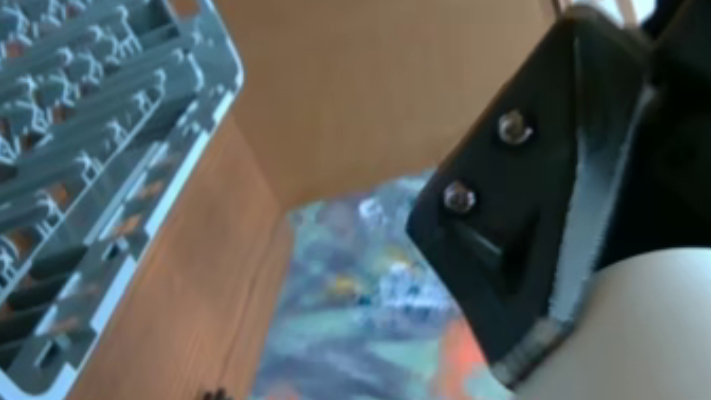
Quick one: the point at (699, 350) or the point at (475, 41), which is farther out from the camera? the point at (475, 41)
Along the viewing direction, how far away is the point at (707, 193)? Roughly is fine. 155 mm
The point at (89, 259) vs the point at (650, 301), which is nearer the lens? the point at (650, 301)
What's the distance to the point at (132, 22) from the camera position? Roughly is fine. 680 mm
